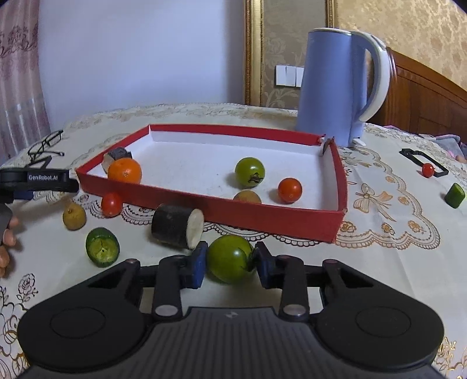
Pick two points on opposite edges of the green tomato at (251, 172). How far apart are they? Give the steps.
True size ≈ 3.4 cm
Endpoints: (235, 172), (264, 172)
Size in the image = 264 − 235 = 29 px
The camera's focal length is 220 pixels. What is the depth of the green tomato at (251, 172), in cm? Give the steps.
Distance from the camera = focal length × true size / size in the image = 220 × 3.4 / 29 = 25.8 cm
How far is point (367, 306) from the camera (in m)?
0.051
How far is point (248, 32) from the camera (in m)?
0.706
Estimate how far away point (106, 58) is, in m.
0.819
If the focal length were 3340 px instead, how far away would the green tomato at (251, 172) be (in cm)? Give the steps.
Distance from the camera = focal length × true size / size in the image = 3340 × 3.4 / 29 = 391.6 cm
